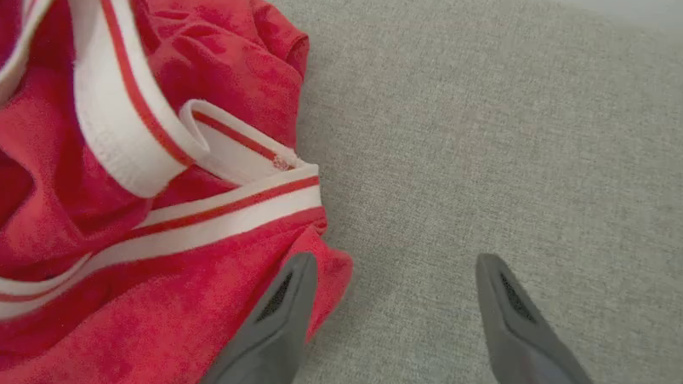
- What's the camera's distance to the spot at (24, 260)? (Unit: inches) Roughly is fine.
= 4
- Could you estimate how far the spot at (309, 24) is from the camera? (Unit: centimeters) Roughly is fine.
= 23
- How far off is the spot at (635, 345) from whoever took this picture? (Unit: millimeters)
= 146
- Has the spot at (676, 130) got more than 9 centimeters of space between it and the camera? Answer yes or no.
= yes
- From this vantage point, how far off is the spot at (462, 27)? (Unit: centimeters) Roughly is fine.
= 23
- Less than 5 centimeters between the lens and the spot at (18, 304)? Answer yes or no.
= no
